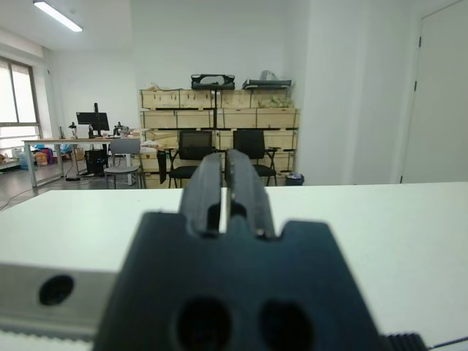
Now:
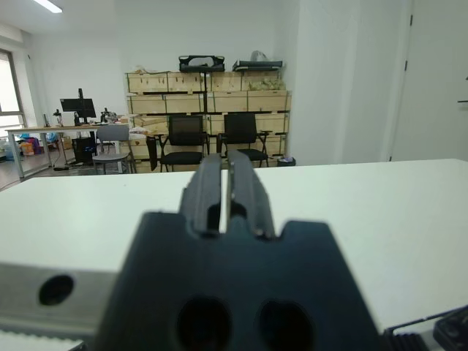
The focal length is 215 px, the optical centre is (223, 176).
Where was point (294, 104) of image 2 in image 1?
[302, 121]
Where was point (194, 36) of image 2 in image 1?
[206, 56]
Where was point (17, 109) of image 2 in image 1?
[34, 120]
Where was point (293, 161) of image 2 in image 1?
[301, 178]
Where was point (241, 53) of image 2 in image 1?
[251, 72]
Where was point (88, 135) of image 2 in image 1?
[101, 147]
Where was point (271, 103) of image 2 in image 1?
[280, 120]
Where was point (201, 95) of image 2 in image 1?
[211, 111]
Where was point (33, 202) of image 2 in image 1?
[49, 214]
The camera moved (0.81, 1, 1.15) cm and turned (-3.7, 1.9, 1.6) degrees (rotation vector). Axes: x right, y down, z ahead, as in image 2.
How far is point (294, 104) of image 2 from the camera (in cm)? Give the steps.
In image 1: (302, 121)
Lens distortion: small
Corrected for the turn = (302, 121) rotated by (3.7, -1.9, -1.6) degrees = (294, 105)
Disparity in y = 105 - 104 = 1 px, too small to triangulate
Depth by eye ≈ 281.2 cm
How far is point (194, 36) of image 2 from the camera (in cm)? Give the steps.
In image 1: (206, 56)
Lens distortion: small
Corrected for the turn = (206, 56) rotated by (3.7, -1.9, -1.6) degrees = (194, 37)
Disparity in y = 37 - 36 = 1 px, too small to triangulate
Depth by eye ≈ 332.2 cm
